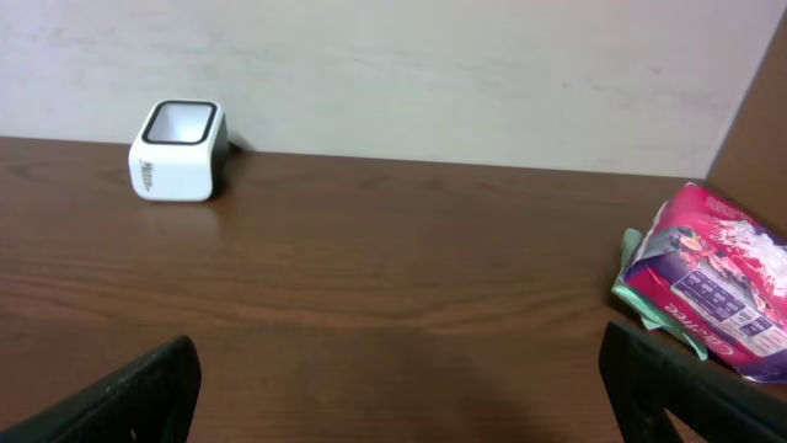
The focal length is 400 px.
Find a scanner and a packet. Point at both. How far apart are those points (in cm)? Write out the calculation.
Scanner: pixel (181, 150), depth ≈ 42.0 cm
Packet: pixel (721, 286), depth ≈ 28.3 cm
Offset in the image plane ≈ 47.3 cm
Depth offset = 42.0 - 28.3 = 13.7 cm
Straight-line distance = √(offset in the image plane² + depth offset²) = √(47.3² + 13.7²) = 49.2 cm
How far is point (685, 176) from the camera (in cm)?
64.1
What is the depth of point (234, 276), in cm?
36.1
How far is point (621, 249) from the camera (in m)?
0.449
